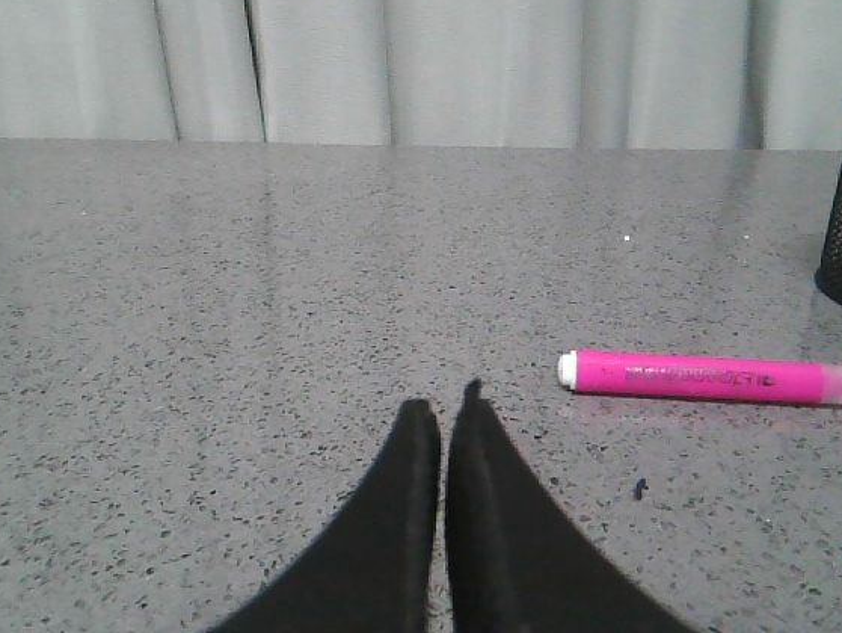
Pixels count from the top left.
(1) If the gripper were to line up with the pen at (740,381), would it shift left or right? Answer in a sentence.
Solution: That's right.
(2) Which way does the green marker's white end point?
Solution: Left, but the marker is pink
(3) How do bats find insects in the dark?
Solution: Many bats use echolocation, making calls and listening for the echoes.
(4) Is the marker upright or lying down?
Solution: Lying down
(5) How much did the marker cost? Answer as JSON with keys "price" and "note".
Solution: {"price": null, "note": "can't tell from the photo"}
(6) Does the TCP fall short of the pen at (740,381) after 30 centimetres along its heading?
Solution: no
